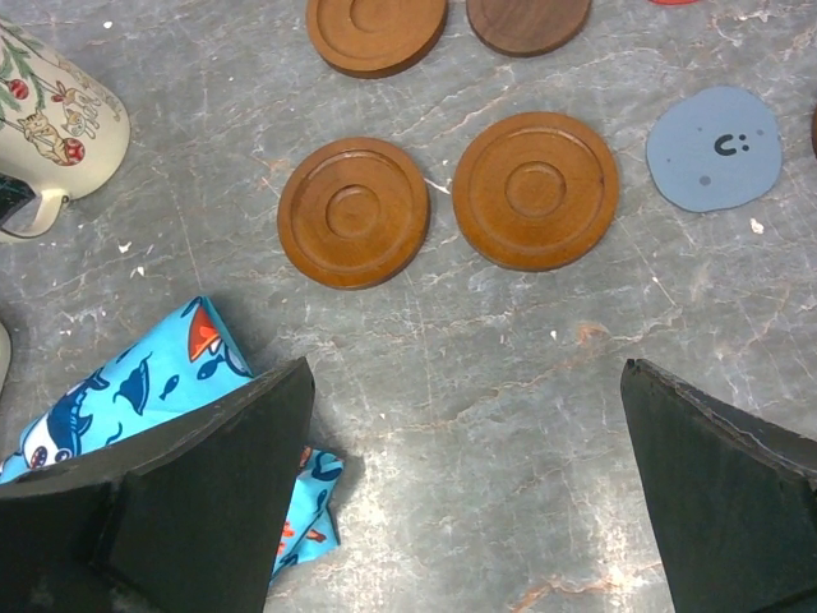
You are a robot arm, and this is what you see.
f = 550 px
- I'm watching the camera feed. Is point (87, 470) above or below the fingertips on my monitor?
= below
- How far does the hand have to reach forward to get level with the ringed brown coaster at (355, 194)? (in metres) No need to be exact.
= 0.23
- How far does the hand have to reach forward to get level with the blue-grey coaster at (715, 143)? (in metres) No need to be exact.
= 0.23
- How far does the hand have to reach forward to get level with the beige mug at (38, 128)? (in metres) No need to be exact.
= 0.24
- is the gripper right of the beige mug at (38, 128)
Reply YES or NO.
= YES
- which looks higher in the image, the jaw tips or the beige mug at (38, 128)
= the beige mug at (38, 128)
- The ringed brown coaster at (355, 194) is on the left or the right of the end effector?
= left
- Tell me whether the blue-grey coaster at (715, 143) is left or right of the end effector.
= right
